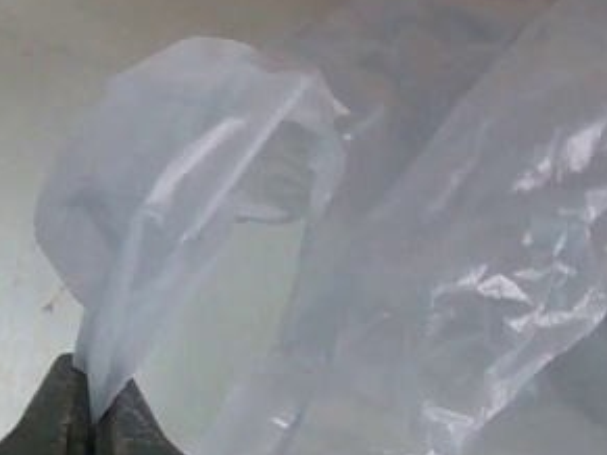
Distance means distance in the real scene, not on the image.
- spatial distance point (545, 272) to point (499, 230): 15 mm
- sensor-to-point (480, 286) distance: 228 mm
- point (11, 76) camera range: 205 mm
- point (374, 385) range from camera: 226 mm
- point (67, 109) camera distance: 219 mm
